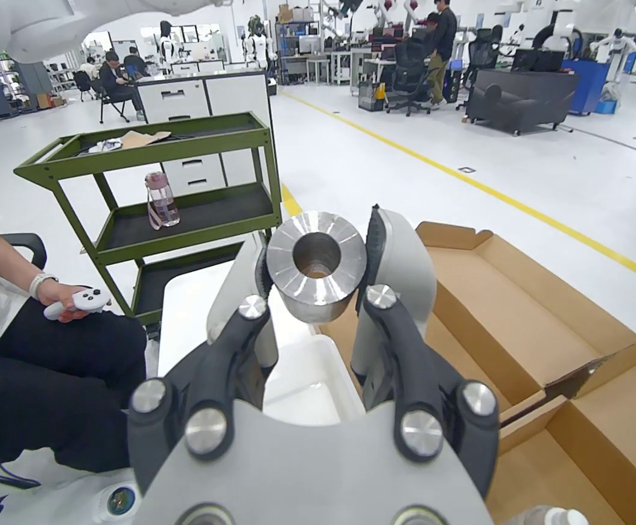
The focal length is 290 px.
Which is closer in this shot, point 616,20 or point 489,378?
point 489,378

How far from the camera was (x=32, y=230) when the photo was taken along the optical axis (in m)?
1.874

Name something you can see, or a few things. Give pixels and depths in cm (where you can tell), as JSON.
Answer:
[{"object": "white cap", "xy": [572, 522]}, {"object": "dark green cart", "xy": [131, 229], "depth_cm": 107.3}]

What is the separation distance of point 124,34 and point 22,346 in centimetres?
616.5

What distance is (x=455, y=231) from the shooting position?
0.570 m

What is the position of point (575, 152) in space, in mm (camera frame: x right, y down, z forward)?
(2385, -996, 2372)

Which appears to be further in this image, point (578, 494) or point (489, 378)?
point (489, 378)

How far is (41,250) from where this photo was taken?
736 millimetres

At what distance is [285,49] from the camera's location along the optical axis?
5.155 metres

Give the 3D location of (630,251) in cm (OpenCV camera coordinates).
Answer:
(165.4, -4.1, 136.5)

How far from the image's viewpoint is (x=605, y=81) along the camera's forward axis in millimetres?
2929

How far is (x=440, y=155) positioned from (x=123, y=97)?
417.7 centimetres

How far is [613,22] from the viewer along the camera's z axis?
11.708 feet

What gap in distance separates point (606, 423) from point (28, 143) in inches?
189.75

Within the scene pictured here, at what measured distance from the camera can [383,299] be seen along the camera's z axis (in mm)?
89

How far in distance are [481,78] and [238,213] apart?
3353mm

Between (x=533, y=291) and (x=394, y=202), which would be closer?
(x=533, y=291)

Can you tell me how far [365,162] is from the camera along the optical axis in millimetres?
2523
